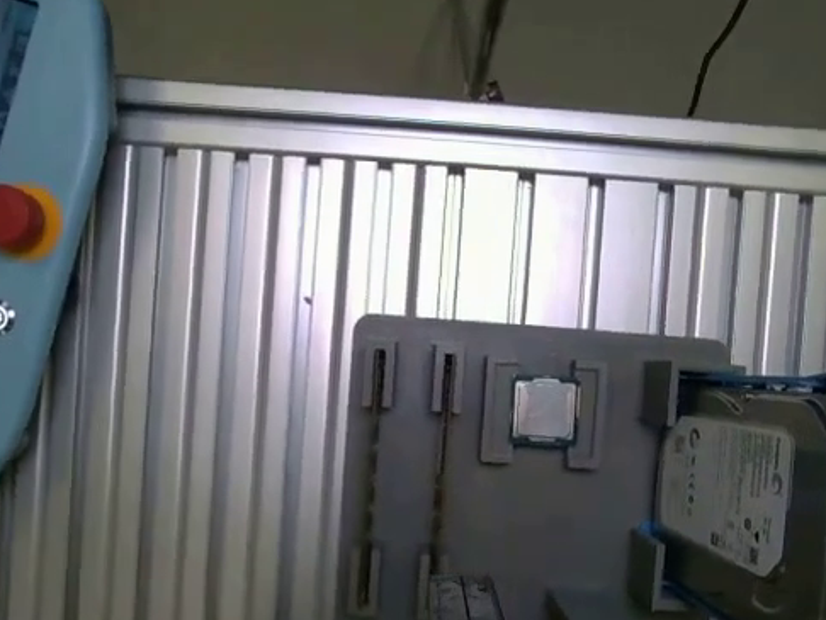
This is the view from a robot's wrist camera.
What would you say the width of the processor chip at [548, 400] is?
3.3 centimeters or so.
